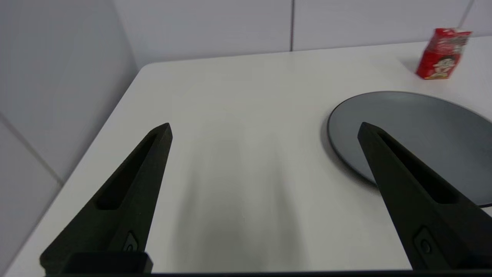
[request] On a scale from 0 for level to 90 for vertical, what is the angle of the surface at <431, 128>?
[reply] 3 deg
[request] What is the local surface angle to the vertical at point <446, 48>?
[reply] 8 deg
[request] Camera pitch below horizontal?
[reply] 41 deg
